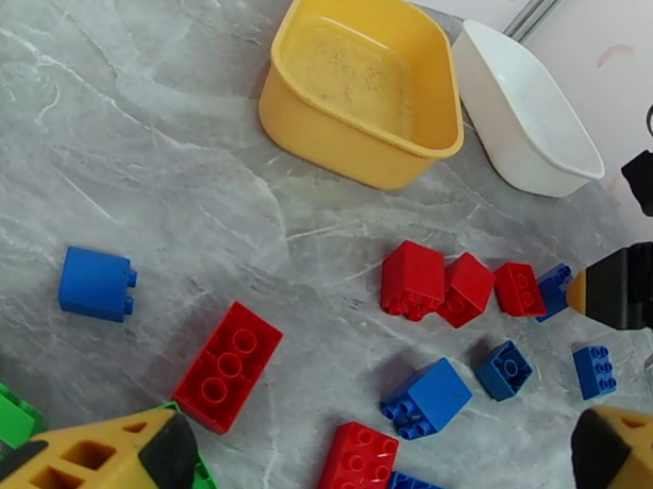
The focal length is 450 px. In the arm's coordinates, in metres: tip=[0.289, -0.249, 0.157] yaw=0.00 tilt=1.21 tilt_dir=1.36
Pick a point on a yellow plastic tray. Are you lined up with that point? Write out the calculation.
Yellow plastic tray: pixel (358, 98)
Going straight down, the gripper lands at: (240, 473)
Gap right in the image ≈ 0.051 m
Gap up in the image ≈ 0.326 m
Image right, in the arm's axes = (cos(yaw), sin(yaw)) = (cos(0.00), sin(0.00)) = (1.000, 0.000)
Image up, in the arm's axes = (-sin(yaw), cos(yaw)) = (0.000, 1.000)
Move = gap right · image right + gap up · image up = 0.051 · (1.000, 0.000) + 0.326 · (0.000, 1.000) = (0.051, 0.326) m
New position = tip + move = (0.289, -0.249) + (0.051, 0.326) = (0.340, 0.077) m
Length of the move = √(0.051² + 0.326²) = 0.330 m
Lined up (within 0.02 m)? 0.330 ≥ 0.02, so no
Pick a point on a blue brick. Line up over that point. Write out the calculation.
Blue brick: pixel (96, 282)
Going straight down, the gripper lands at: (240, 473)
Gap right in the image ≈ -0.095 m
Gap up in the image ≈ 0.075 m
Image right, in the arm's axes = (cos(yaw), sin(yaw)) = (cos(0.00), sin(0.00)) = (1.000, 0.000)
Image up, in the arm's axes = (-sin(yaw), cos(yaw)) = (0.000, 1.000)
Move = gap right · image right + gap up · image up = -0.095 · (1.000, 0.000) + 0.075 · (0.000, 1.000) = (-0.095, 0.075) m
New position = tip + move = (0.289, -0.249) + (-0.095, 0.075) = (0.194, -0.174) m
Length of the move = √((-0.095)² + 0.075²) = 0.121 m
Lined up before moving (within 0.02 m)? 0.121 ≥ 0.02, so no
